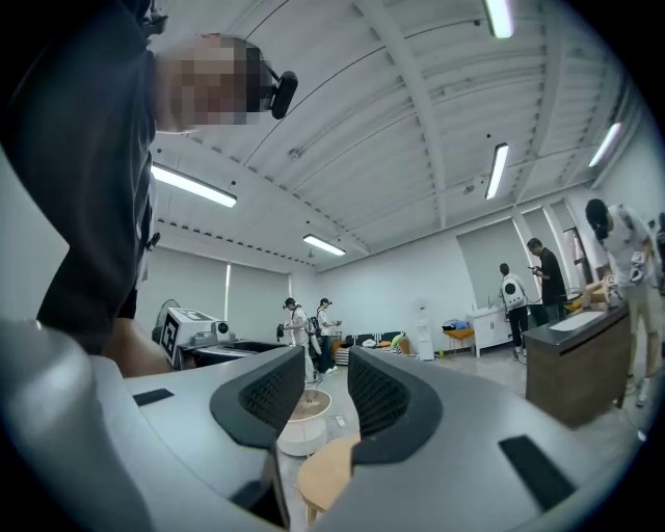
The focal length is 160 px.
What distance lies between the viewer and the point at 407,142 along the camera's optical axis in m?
1.39

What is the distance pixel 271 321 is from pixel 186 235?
2705 mm

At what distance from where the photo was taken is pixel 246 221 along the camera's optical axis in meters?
2.50

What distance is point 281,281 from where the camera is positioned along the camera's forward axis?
165.04 inches

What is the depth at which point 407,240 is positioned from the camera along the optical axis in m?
3.41

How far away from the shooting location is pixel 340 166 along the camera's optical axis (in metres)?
1.71

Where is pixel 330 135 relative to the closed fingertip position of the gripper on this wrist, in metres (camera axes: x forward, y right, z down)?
(1.206, 0.021, -1.435)

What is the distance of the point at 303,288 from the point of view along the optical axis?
4602 millimetres

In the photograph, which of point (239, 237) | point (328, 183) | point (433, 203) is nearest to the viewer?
point (328, 183)

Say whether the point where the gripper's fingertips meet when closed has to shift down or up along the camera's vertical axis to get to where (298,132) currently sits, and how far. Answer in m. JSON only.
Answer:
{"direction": "up", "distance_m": 1.424}

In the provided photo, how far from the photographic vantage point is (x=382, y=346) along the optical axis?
10.417 ft

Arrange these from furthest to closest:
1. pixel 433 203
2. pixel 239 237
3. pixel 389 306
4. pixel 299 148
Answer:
pixel 389 306
pixel 239 237
pixel 433 203
pixel 299 148

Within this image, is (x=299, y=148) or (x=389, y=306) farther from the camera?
(x=389, y=306)

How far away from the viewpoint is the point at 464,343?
2.38m

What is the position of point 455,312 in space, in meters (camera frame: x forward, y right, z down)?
(2.659, 2.591, 0.857)

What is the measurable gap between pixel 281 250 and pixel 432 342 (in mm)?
4048

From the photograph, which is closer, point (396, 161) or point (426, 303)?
point (396, 161)

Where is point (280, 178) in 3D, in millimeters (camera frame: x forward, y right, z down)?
(1773, -628, -1173)

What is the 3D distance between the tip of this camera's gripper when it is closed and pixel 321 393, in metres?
1.63

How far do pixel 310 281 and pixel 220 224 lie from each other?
2.99 meters

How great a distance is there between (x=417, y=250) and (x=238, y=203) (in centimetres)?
372.3

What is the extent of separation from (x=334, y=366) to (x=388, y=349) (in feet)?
4.20

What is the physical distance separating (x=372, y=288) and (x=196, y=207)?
13.160ft

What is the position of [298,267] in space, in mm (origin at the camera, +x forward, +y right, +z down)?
(4595, -916, -88)

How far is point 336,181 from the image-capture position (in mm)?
1935

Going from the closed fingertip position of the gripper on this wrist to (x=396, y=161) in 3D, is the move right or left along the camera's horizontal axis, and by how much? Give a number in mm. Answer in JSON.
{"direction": "right", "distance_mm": 845}

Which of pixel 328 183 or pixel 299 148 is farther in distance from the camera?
pixel 328 183
